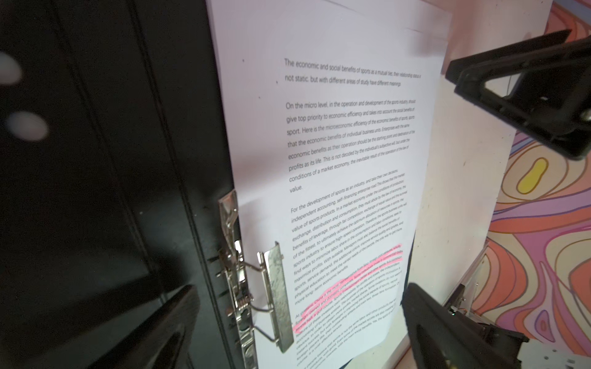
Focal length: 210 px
> How far back from the lens is the metal clip near (275, 297)? (Unit: centimeters) Number only.
13.3
> Depth to the spot at pixel (414, 355), please. (Unit: centimeters) Number only.
8.6
> distance camera the spot at pixel (152, 73)
(Unit: centimeters) Number only.
7.6
> How far does the camera sit from the spot at pixel (476, 236)? (Unit: centimeters) Number only.
49.9
> How far away does the spot at pixel (500, 306) sit from the point where this was shot? (Unit: centimeters) Number only.
65.8
> Ranking the spot at pixel (73, 220) and the spot at pixel (326, 245) by distance from the camera, which comes out farther?
spot at pixel (326, 245)
> How far back from the lens is the spot at pixel (214, 28)? (Unit: centimeters) Number only.
8.3
> Judging from the image, how far is the spot at pixel (476, 236) from the metal clip near (275, 297)? (Unit: centimeters) Number only.
58.1
